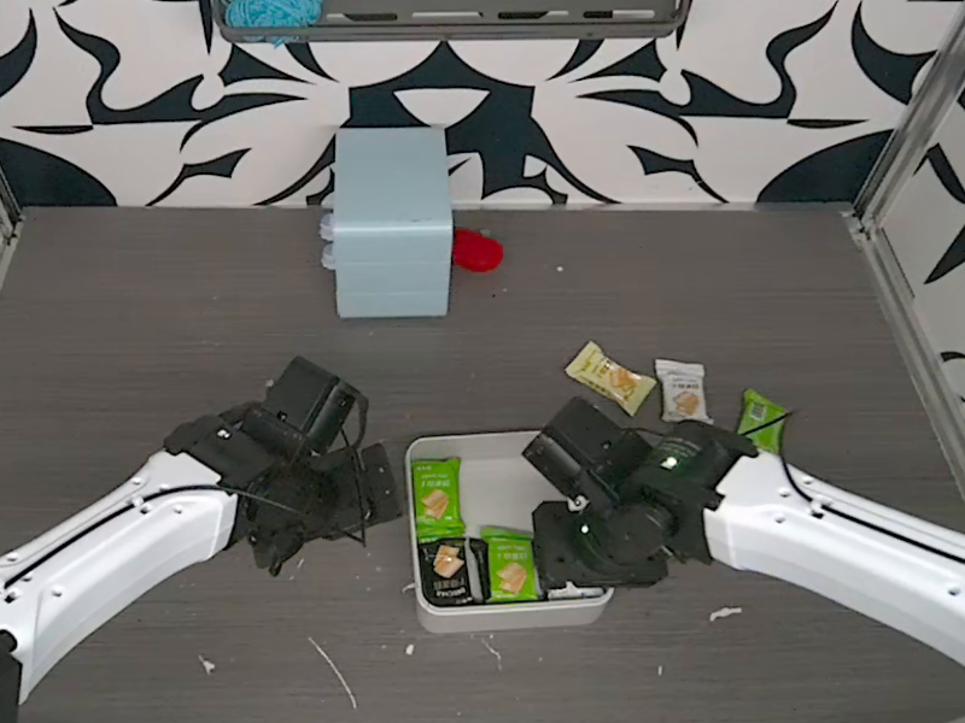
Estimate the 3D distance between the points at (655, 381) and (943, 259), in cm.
40.9
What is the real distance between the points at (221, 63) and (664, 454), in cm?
73.3
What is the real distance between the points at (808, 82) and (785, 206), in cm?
18.7
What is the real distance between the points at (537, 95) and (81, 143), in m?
0.59
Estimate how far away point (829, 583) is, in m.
0.52
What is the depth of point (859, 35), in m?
1.07
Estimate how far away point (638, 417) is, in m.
1.02
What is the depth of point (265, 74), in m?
1.11
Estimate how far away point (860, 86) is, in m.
1.12
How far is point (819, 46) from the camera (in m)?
1.08
